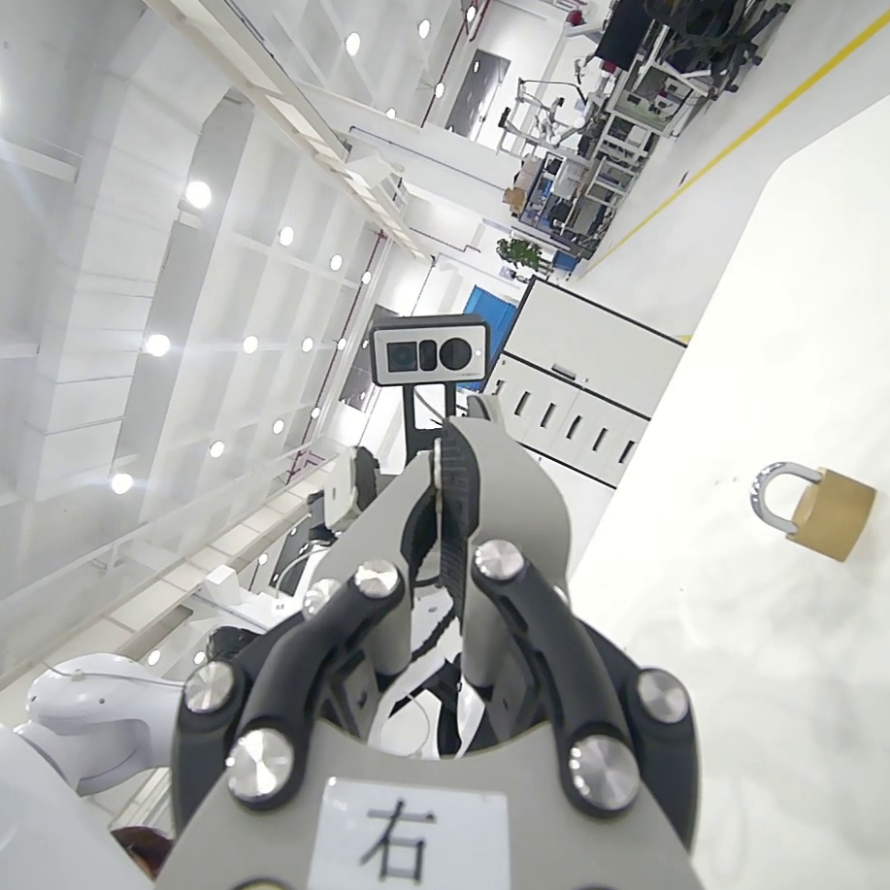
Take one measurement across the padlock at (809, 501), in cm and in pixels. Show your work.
Real size ≈ 4.4 cm
Endpoints: (793, 541), (824, 468)
Size in pixels = √((824 − 793)² + (541 − 468)²) = 79 px
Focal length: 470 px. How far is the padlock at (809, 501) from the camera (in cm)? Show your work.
Distance from the camera = focal length × real size ÷ size in pixels = 470 × 4.4 ÷ 79 = 26.2 cm
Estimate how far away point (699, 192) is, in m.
3.12
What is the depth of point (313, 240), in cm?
541.8
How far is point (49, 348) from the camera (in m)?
3.05
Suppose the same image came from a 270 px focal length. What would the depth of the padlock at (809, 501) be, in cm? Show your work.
Distance from the camera = focal length × real size ÷ size in pixels = 270 × 4.4 ÷ 79 = 15.0 cm
